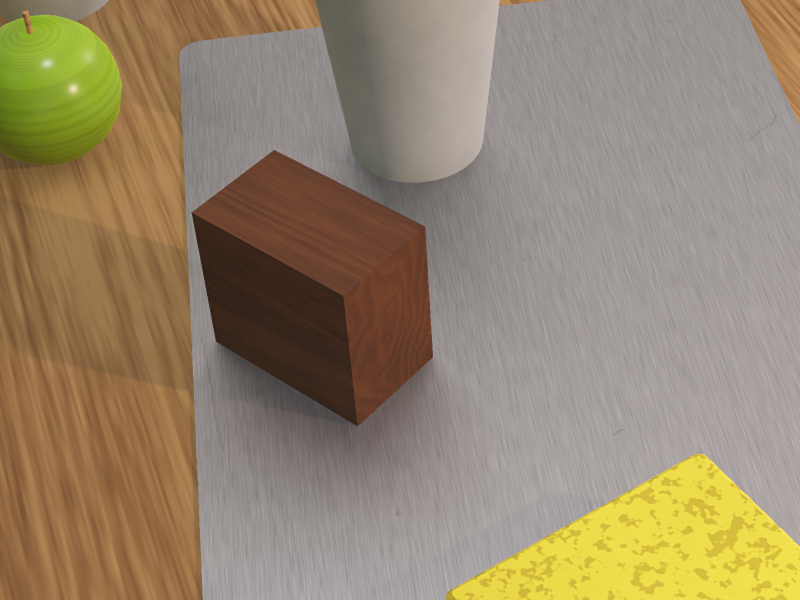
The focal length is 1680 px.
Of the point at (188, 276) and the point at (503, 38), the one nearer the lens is the point at (188, 276).
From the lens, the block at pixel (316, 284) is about 57 centimetres away.
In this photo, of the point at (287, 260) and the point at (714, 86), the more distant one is the point at (714, 86).
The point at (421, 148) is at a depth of 69 centimetres.
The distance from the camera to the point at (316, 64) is 77 centimetres.
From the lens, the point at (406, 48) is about 65 centimetres away.
